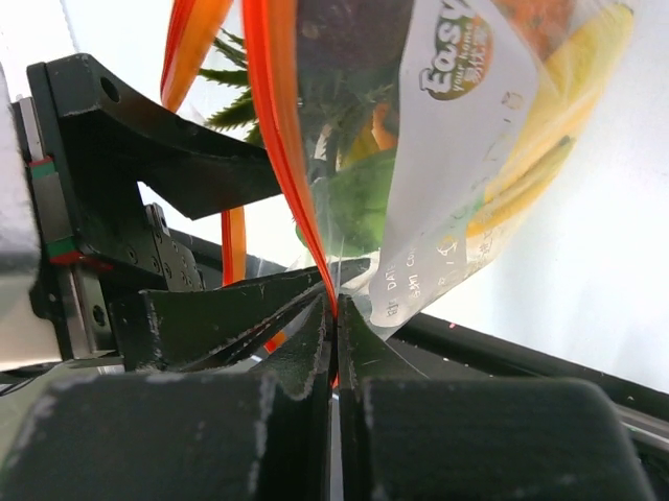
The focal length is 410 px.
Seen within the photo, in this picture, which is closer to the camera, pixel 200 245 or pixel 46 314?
pixel 46 314

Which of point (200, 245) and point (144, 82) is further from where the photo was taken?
point (200, 245)

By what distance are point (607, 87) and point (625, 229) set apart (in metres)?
0.099

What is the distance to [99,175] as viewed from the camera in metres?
0.125

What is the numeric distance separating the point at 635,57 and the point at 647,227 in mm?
112

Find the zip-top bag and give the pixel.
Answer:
(460, 158)

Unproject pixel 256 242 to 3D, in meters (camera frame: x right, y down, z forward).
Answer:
(-0.093, -0.008, 0.492)

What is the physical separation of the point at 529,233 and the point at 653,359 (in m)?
0.137

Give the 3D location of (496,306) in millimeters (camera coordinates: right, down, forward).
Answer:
(144, 51, 360)

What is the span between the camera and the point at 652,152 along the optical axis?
0.853 ft

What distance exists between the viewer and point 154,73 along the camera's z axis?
0.468 meters

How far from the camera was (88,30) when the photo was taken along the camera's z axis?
49.6 centimetres

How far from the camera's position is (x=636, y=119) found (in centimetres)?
25.8

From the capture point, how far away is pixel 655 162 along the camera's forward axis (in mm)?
261

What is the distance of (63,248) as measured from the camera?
0.108 metres

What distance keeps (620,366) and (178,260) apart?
350 millimetres

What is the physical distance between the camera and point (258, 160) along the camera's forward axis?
172mm

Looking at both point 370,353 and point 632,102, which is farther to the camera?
point 632,102
